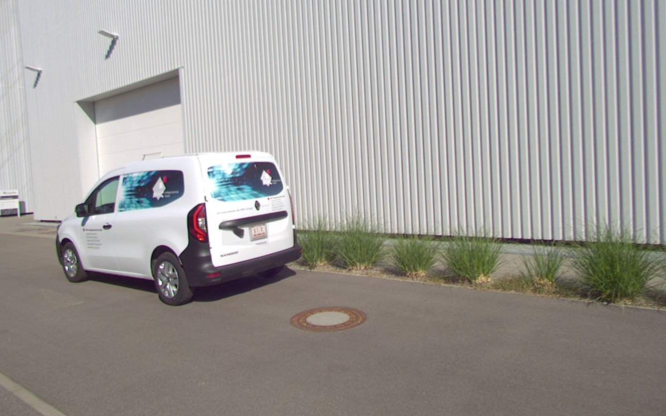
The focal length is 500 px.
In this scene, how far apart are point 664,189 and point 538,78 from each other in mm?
2242

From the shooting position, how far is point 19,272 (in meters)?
8.85

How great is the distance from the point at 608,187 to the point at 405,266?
3.17 meters

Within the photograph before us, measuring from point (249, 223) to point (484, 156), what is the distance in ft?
14.3

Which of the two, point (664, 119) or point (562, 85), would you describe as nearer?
point (664, 119)

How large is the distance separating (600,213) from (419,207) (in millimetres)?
2842

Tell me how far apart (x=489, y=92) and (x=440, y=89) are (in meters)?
0.84

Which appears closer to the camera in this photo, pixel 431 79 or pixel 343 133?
pixel 431 79

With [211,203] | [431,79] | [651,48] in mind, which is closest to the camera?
[211,203]

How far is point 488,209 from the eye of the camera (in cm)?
838

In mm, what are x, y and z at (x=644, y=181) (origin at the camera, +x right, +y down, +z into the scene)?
(4189, -355, 7054)

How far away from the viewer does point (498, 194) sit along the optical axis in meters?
8.26

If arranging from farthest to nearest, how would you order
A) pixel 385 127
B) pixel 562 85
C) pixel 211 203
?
pixel 385 127
pixel 562 85
pixel 211 203

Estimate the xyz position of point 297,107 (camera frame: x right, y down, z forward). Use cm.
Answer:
(-78, -210, 1068)

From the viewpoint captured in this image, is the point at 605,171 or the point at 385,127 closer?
the point at 605,171

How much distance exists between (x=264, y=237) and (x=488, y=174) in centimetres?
415

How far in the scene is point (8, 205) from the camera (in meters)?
26.1

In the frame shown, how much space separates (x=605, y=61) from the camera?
714cm

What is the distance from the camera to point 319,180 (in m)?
10.5

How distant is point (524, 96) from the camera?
7.82m

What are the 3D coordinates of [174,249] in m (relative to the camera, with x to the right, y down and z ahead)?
(-1.94, 0.49, 5.97)

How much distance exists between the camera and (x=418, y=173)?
9103 mm

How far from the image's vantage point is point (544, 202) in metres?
7.83
